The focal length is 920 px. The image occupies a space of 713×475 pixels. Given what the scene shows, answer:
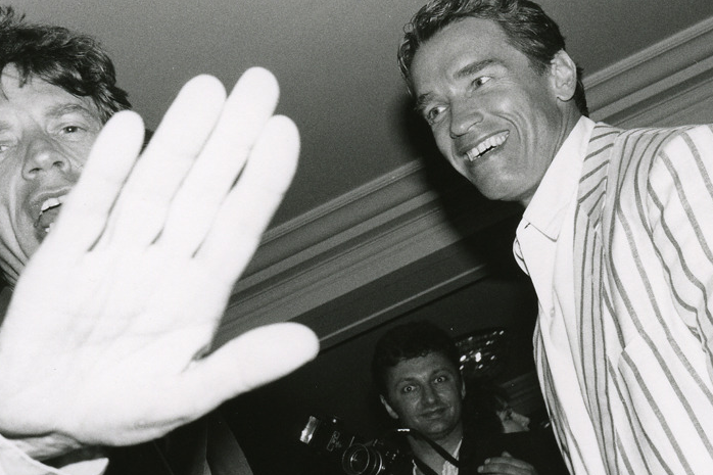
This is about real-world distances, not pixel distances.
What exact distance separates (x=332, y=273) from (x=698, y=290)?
1320 millimetres

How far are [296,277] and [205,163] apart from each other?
1386 millimetres

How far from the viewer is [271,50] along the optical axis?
164cm

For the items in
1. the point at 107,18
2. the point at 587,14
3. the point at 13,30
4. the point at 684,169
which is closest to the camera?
the point at 684,169

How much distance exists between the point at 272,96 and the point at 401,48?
30.1 inches

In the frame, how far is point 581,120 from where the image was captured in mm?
1232

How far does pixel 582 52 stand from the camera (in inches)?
73.9

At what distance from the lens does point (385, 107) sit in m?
1.82

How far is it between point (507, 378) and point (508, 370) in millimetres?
59

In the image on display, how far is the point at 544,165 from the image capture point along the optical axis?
126 centimetres

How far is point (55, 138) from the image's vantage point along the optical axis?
1072 mm

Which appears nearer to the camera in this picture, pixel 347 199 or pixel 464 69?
pixel 464 69

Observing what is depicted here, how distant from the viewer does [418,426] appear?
5.60 feet

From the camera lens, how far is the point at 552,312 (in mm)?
1083

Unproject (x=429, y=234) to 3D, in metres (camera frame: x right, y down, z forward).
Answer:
(0.17, -0.01, 2.14)

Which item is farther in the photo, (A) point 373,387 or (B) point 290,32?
(A) point 373,387

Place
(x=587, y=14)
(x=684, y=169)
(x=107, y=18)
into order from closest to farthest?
(x=684, y=169)
(x=107, y=18)
(x=587, y=14)

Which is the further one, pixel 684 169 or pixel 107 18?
pixel 107 18

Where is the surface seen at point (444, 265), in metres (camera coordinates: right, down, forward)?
(0.21, 0.07, 2.17)

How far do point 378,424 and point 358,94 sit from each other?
0.67m

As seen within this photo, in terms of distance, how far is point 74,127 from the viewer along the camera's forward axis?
1090mm

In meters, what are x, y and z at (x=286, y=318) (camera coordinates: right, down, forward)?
(-0.16, 0.18, 2.06)

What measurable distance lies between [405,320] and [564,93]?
1.07 m
